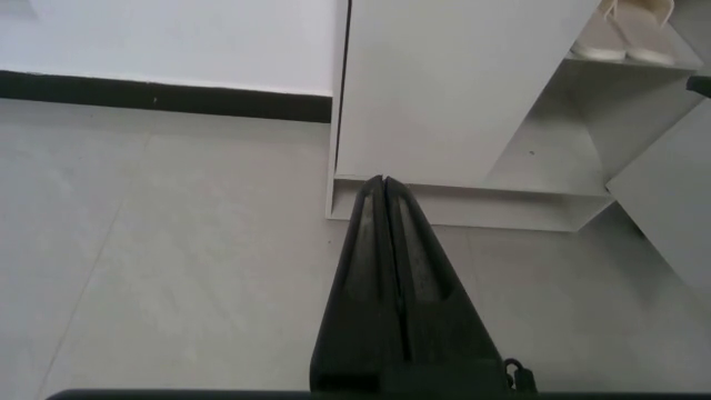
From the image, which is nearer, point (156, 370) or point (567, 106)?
point (156, 370)

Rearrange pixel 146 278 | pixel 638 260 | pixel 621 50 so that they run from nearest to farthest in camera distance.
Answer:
pixel 621 50, pixel 146 278, pixel 638 260

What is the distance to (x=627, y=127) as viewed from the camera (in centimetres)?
55.5

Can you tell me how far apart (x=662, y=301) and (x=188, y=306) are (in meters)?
0.799

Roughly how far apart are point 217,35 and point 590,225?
78.0cm

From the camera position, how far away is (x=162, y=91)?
0.697 m

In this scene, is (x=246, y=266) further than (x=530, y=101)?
Yes

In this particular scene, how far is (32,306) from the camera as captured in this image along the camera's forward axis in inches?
20.35

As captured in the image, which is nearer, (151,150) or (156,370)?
(156,370)

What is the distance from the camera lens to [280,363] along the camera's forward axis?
0.508 m

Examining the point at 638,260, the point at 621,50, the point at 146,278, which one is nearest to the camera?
the point at 621,50

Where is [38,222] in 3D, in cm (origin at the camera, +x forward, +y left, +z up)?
(58.4, 51.6, -2.9)

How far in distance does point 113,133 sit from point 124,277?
304 mm

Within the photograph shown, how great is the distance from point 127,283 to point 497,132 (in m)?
0.578

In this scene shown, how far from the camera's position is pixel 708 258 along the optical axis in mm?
452

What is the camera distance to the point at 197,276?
0.565 metres

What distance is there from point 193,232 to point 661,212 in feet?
2.318

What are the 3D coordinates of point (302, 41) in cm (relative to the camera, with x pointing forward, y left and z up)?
(63.0, 9.0, 28.6)

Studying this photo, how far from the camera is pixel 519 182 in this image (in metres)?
0.573

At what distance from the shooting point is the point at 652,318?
0.613m

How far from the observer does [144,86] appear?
688 millimetres

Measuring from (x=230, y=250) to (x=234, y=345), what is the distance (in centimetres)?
15.2

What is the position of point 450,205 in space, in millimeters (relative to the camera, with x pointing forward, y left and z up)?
(666, -176, 0)
